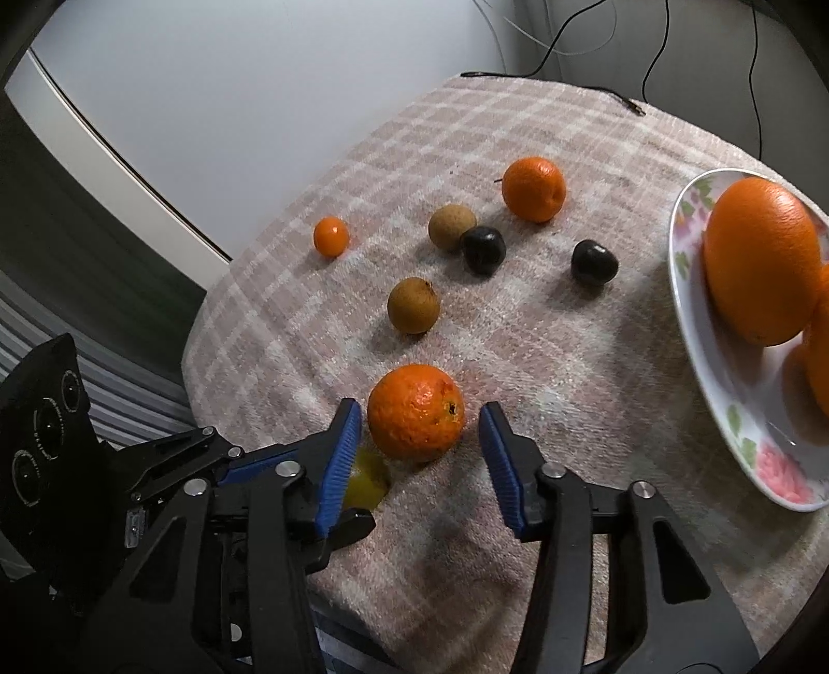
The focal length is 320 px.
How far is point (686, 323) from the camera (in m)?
0.084
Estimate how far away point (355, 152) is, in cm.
28.4
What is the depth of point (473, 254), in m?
0.158
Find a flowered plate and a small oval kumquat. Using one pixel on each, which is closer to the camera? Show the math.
Flowered plate: at (689, 290), depth ≈ 9.2 cm
Small oval kumquat: at (331, 237), depth ≈ 20.3 cm
Comparison: 9.2 < 20.3
Closer: flowered plate
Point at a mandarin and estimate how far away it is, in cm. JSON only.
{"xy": [417, 410], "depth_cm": 10.9}
